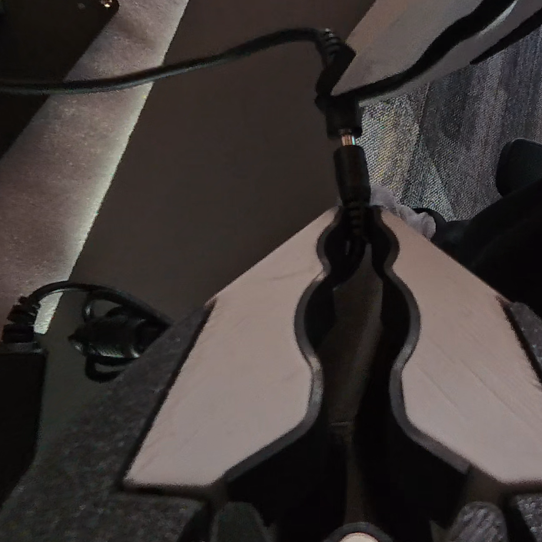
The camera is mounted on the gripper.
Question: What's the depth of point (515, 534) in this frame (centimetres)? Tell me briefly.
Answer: About 5.6cm.

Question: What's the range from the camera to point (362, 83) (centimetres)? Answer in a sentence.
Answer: It's about 14.0cm away.

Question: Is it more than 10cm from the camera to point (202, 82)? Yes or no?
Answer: yes

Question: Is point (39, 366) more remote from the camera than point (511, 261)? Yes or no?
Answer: no

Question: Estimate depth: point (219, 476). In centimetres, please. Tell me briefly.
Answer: Approximately 6.7cm.

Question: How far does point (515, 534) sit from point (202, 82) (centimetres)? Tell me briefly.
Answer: Estimated: 25.9cm.

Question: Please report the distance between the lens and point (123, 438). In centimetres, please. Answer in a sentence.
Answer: It's 7.5cm away.

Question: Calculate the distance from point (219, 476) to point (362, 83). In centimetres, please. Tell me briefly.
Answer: About 11.7cm, straight-line.

